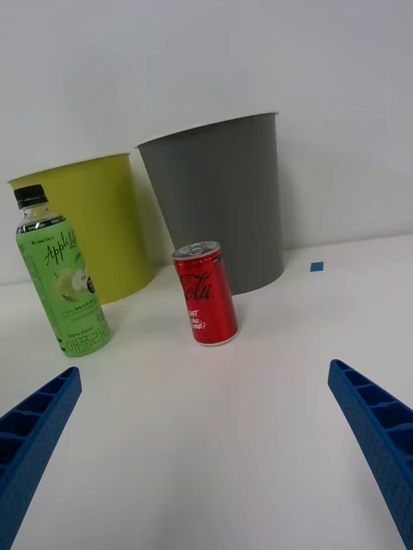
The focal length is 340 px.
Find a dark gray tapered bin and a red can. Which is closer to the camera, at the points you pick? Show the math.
Dark gray tapered bin: pixel (230, 184), depth ~ 42.7 cm
Red can: pixel (202, 276), depth ~ 33.9 cm
Comparison: 33.9 < 42.7
Closer to the camera: red can
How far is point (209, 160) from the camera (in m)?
0.412
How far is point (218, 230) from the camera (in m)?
0.452
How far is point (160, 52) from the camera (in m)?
0.549
